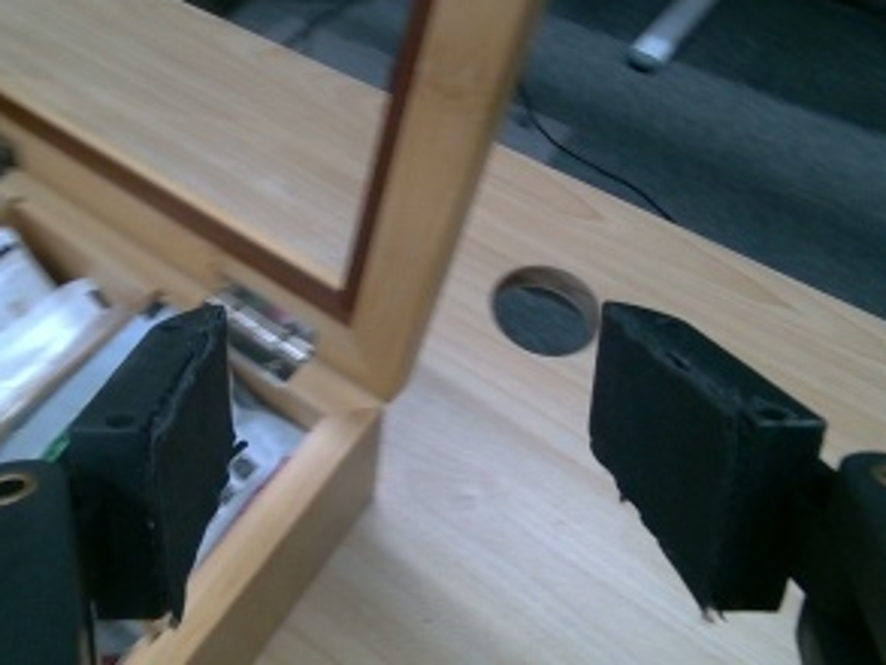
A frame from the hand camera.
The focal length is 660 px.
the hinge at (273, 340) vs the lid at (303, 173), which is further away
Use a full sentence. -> For the hinge at (273, 340) versus the lid at (303, 173), the deeper object is the lid.
